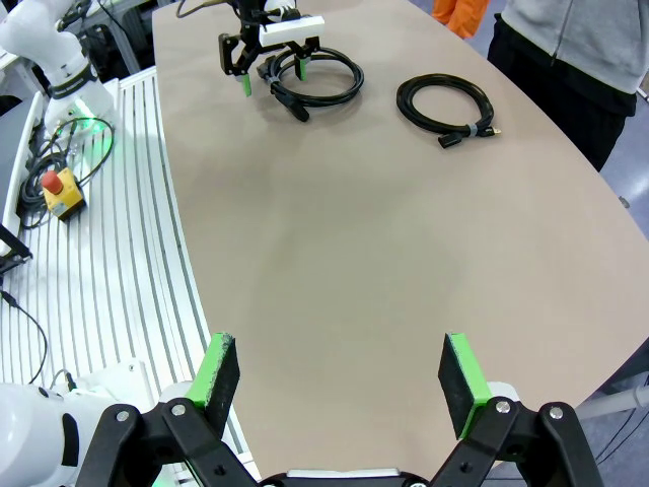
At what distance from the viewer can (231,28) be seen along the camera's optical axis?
0.680 metres

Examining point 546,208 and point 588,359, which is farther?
point 546,208

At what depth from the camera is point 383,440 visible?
0.311 m

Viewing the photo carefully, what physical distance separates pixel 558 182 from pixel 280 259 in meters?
0.401

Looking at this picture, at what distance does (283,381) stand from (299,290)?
0.323 feet

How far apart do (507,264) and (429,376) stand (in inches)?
6.42

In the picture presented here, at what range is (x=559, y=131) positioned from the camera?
1.624ft

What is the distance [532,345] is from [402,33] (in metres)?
0.617

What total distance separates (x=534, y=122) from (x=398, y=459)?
53.1cm

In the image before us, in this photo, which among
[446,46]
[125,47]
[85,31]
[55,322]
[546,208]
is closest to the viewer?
[546,208]

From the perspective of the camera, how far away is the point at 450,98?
0.531m

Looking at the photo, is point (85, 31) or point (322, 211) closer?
point (322, 211)

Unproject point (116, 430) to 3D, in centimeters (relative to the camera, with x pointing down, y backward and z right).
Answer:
(5.4, -8.7, -6.2)

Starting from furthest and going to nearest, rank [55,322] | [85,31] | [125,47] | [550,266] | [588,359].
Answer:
[85,31] → [125,47] → [55,322] → [550,266] → [588,359]

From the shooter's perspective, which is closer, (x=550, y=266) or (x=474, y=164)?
(x=550, y=266)

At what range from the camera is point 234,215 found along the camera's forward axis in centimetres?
43.8

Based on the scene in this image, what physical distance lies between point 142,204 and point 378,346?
1.737 ft

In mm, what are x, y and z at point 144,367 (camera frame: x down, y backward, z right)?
(177, -487, -273)

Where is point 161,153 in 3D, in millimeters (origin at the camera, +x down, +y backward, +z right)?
(-205, -704, -346)

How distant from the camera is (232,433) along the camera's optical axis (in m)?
0.433

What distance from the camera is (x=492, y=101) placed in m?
0.529

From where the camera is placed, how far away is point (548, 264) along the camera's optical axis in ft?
1.269

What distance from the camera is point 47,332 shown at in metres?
0.521
